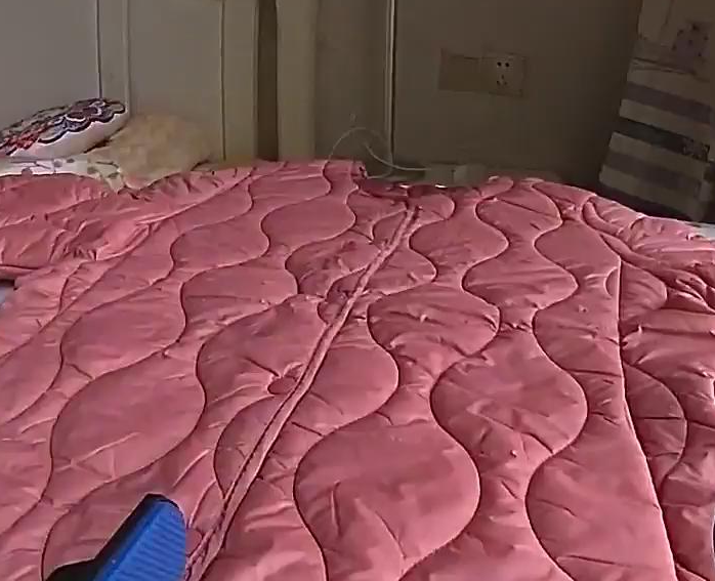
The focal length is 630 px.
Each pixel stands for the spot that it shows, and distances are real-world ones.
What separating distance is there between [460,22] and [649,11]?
1.335ft

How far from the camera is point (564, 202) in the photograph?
555 millimetres

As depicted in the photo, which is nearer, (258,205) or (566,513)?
(566,513)

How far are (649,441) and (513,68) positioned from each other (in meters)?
1.078

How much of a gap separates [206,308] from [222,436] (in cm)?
12.7

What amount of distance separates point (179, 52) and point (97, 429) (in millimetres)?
1171

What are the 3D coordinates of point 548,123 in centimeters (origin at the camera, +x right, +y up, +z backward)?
(38.2, 34.6, -122.6)

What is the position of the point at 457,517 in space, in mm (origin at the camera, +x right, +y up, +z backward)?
(36, -85, -225)

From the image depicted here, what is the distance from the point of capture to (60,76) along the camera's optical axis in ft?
4.360

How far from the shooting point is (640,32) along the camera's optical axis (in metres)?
0.902

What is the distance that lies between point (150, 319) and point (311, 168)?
318mm

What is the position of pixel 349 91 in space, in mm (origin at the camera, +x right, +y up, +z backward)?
(-23, 411, -1272)

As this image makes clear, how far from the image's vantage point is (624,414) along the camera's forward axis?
0.918ft

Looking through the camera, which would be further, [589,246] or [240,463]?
[589,246]

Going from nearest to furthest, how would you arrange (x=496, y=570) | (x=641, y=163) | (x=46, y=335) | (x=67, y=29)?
(x=496, y=570) → (x=46, y=335) → (x=641, y=163) → (x=67, y=29)

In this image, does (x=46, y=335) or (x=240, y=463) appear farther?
(x=46, y=335)

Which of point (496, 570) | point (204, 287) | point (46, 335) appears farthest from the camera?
point (204, 287)

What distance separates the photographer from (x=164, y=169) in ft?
3.787

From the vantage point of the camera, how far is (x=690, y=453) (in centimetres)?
25.1

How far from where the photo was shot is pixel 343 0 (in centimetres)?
119.6

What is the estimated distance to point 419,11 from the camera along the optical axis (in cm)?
118.1

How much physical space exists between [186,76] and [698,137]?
101.4 centimetres

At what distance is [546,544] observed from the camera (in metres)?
0.211
